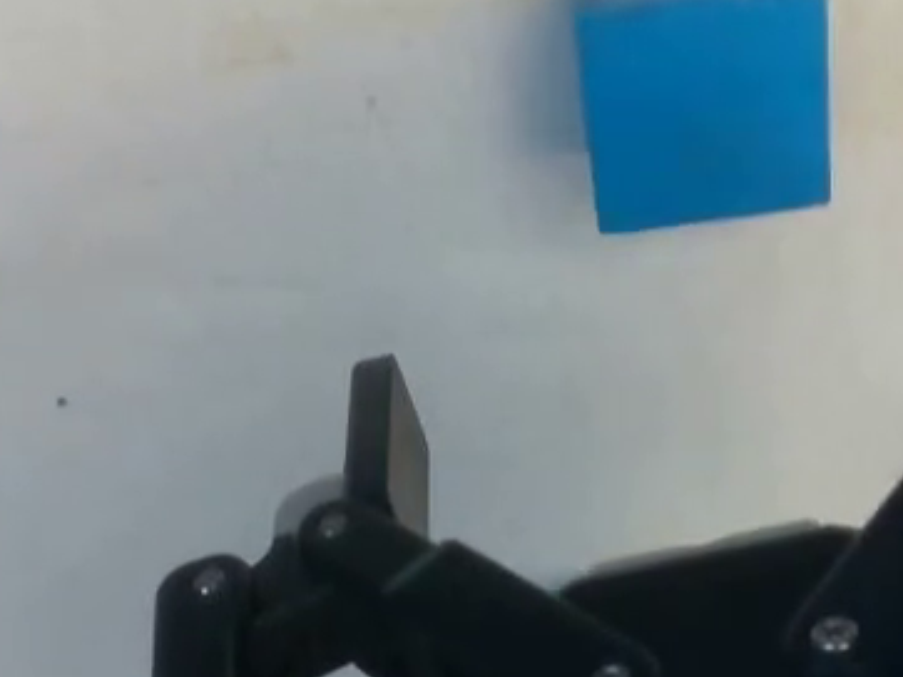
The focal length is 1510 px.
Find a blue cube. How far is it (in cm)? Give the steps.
Pixel: (705, 68)
Edge pixels: (581, 87), (830, 55)
Size in the image = √((830 − 581)² + (87 − 55)²) = 251 px
Physical size ≈ 5.0 cm
Distance from the camera = focal length × physical size / size in the image = 1510 × 5.0 / 251 = 30.1 cm
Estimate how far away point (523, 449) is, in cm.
42.1
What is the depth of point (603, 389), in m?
0.408
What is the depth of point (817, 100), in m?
0.309
